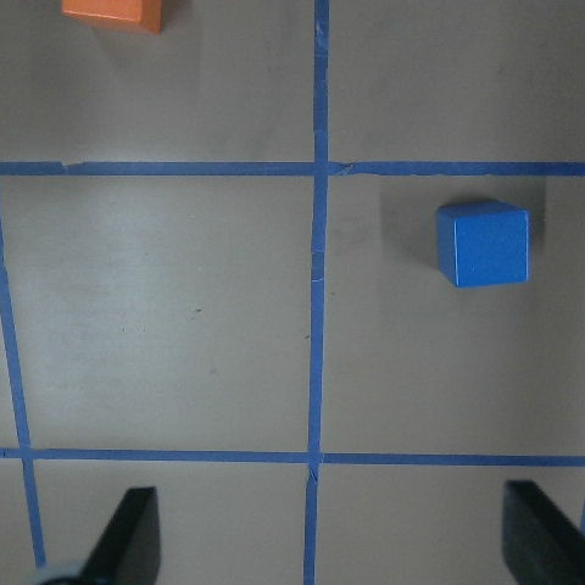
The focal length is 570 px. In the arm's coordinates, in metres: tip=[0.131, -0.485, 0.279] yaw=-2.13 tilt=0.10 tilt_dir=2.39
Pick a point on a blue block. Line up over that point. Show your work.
Blue block: pixel (482, 237)
Going straight down, the gripper lands at: (310, 292)
Error right in the picture ~ 0.113 m
Error up in the picture ~ 0.048 m
Picture right, in the arm's axes = (cos(yaw), sin(yaw)) = (cos(-2.13), sin(-2.13)) = (-0.531, -0.848)
Picture up, in the arm's axes = (-sin(yaw), cos(yaw)) = (0.848, -0.531)
Move = error right * picture right + error up * picture up = 0.113 * (-0.531, -0.848) + 0.048 * (0.848, -0.531) = (-0.019, -0.121) m
New position = tip + move = (0.131, -0.485) + (-0.019, -0.121) = (0.112, -0.606) m
Length of the move = sqrt((-0.019)**2 + (-0.121)**2) = 0.122 m
Lined up before the move (within 0.02 m)? 0.122 >= 0.02, so no
